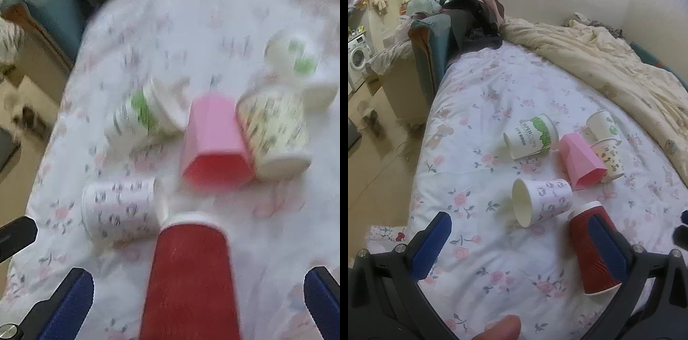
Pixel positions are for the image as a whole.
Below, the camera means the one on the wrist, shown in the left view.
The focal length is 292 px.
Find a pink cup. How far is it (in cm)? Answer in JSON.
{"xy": [216, 142], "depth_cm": 25.3}
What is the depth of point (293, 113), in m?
0.24
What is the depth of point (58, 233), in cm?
33.6
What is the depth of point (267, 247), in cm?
25.4
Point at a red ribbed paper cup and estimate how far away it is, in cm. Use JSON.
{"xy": [191, 298], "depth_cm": 19.0}
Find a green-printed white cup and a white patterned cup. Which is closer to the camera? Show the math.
Green-printed white cup: at (146, 114), depth ≈ 30.6 cm
White patterned cup: at (121, 211), depth ≈ 26.0 cm
Depths: 26.0 < 30.6
Closer to the camera: white patterned cup
